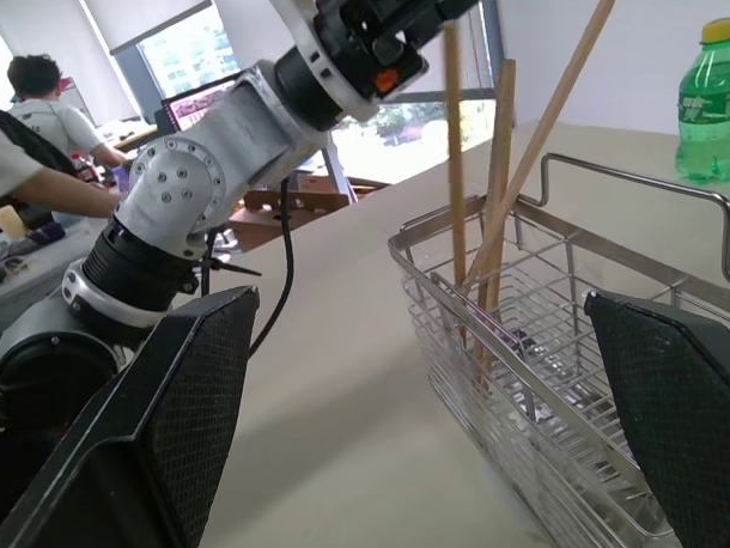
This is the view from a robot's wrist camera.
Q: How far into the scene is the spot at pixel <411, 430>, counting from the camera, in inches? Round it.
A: 14 inches
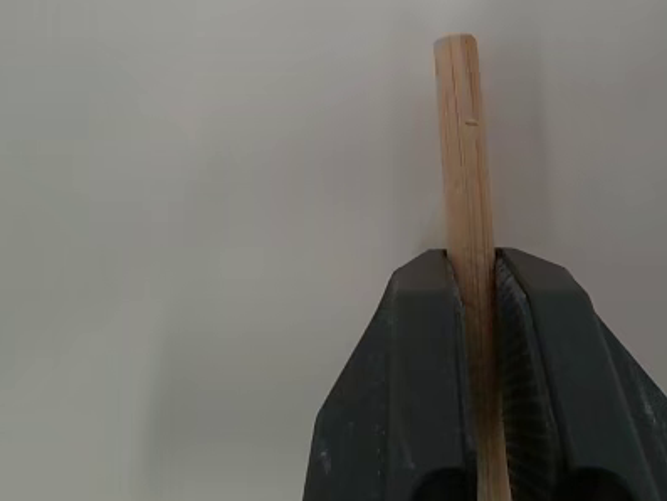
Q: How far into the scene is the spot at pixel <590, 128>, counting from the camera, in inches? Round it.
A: 4 inches
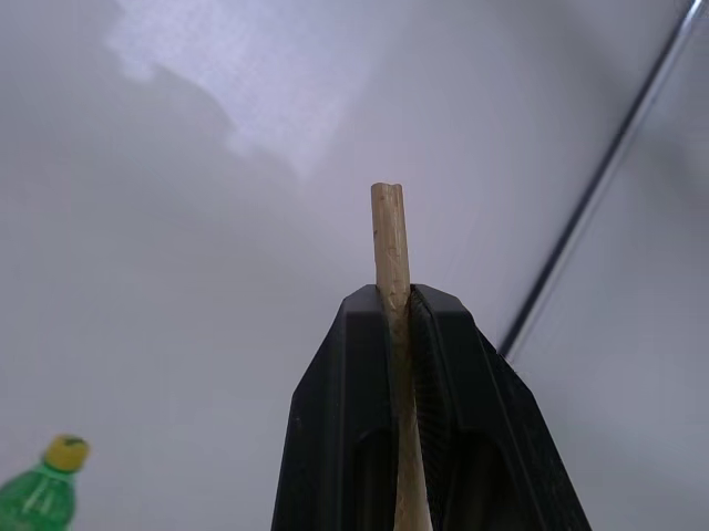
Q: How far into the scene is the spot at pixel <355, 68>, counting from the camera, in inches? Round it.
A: 19 inches
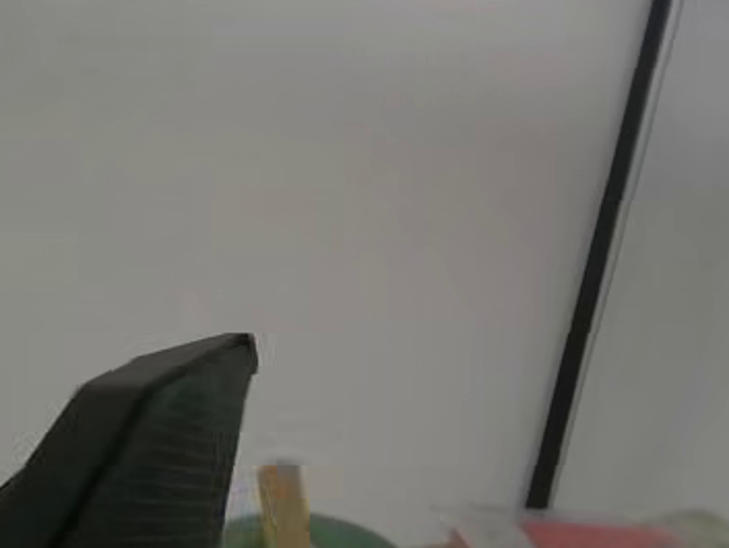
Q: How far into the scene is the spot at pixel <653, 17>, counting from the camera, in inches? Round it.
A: 33 inches
